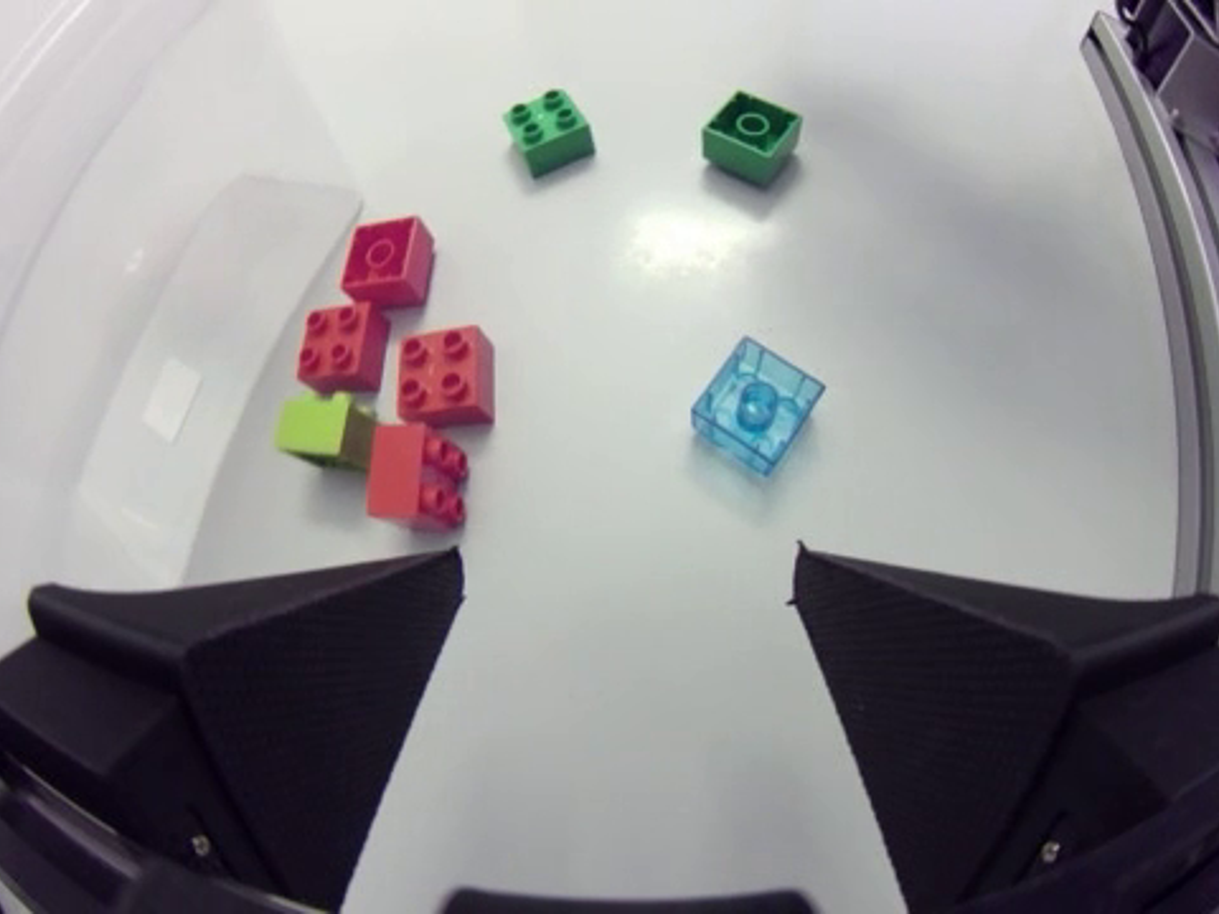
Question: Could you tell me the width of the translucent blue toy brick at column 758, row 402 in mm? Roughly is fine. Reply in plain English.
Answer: My estimate is 33 millimeters.

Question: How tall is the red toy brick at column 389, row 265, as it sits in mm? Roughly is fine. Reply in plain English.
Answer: It stands 24 millimeters high.

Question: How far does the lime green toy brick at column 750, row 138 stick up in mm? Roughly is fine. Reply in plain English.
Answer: I'd say 23 millimeters.

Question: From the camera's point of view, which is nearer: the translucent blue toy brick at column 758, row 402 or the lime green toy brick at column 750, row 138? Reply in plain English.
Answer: I'd say the translucent blue toy brick.

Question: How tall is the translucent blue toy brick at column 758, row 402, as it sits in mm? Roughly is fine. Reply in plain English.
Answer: It stands 22 millimeters high.

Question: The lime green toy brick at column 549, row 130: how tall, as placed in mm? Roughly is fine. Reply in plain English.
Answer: It stands 22 millimeters high.

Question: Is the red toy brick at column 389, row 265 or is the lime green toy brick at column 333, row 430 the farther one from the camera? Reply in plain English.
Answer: the red toy brick

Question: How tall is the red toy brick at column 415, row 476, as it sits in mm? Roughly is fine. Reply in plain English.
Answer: It's 32 millimeters tall.

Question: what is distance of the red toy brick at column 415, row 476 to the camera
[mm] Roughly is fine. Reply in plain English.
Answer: I'd estimate 173 millimeters.

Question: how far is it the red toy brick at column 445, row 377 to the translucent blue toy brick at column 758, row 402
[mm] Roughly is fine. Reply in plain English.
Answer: Around 105 millimeters.

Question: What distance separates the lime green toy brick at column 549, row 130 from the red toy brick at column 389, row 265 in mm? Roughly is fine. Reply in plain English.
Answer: Best guess: 90 millimeters.

